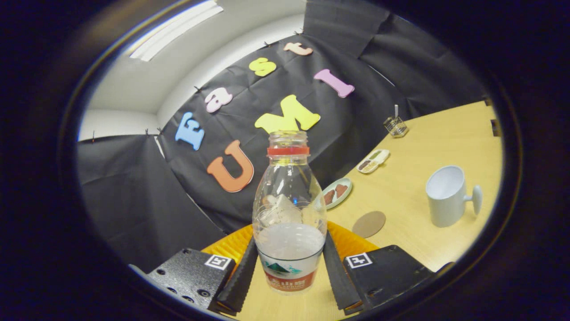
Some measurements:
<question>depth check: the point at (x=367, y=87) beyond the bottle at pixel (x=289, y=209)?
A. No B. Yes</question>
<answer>B</answer>
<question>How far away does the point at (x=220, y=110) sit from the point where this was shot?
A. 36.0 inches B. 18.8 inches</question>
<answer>A</answer>
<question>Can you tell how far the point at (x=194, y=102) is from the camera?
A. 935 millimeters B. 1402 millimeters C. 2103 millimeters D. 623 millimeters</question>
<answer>A</answer>
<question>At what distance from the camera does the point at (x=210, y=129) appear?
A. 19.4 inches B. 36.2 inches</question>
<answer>B</answer>
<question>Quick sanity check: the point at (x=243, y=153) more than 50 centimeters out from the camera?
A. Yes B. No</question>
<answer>A</answer>
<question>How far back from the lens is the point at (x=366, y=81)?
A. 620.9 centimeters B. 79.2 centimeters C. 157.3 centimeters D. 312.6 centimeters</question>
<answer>B</answer>
